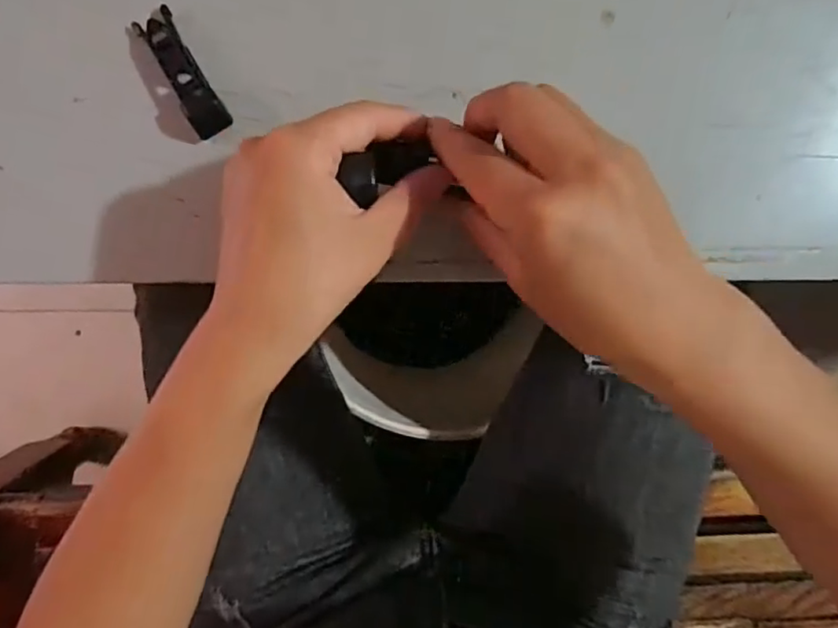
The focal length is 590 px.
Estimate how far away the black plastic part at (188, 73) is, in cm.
29.1
